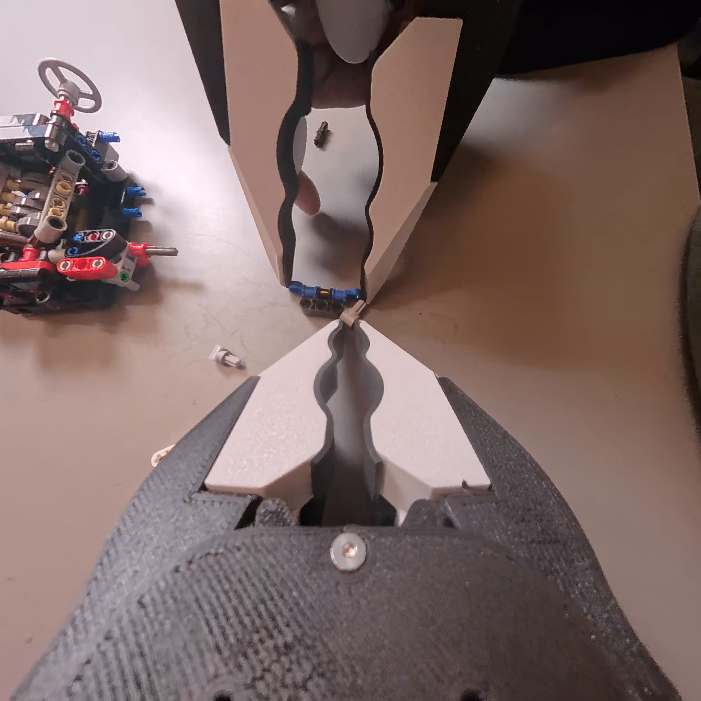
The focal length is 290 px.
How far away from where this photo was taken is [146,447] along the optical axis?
0.472ft

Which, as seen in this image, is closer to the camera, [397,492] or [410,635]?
[410,635]

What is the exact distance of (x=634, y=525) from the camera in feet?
0.417

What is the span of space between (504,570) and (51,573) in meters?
0.189

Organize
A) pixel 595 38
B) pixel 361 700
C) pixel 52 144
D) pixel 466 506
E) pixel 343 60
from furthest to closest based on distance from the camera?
pixel 595 38 → pixel 52 144 → pixel 343 60 → pixel 466 506 → pixel 361 700

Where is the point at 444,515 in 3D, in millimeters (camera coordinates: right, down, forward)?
(19, 34, 60)

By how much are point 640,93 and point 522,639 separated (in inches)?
11.89

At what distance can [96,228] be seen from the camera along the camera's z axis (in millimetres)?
159

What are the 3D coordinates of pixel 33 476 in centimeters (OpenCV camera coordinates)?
(-15.3, 6.1, 14.2)

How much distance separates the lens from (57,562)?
0.132m

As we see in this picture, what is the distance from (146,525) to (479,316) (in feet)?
0.508

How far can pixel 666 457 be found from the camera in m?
0.134

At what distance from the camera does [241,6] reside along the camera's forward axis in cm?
8.8

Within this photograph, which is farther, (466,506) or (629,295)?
(629,295)

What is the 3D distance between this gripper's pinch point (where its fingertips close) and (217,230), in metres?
0.100

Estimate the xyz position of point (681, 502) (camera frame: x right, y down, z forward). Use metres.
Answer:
(0.145, 0.066, 0.129)

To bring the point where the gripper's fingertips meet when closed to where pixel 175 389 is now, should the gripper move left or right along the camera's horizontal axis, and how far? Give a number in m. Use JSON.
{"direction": "left", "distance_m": 0.090}

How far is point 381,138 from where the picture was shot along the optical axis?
10.3cm

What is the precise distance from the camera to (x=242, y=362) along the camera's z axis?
154 mm

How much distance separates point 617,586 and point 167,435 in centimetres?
20.9

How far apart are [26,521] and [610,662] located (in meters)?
0.213

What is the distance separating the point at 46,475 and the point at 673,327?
1.045ft

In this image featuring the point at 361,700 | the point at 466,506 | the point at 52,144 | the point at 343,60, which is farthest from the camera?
the point at 52,144

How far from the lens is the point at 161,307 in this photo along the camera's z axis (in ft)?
0.537

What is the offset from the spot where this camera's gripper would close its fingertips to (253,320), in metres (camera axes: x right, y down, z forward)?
(-0.052, -0.002, 0.007)

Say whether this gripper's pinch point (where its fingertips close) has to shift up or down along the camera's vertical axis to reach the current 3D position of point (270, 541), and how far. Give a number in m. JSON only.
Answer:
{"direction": "down", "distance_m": 0.048}

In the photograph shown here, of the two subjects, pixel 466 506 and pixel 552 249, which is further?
pixel 552 249
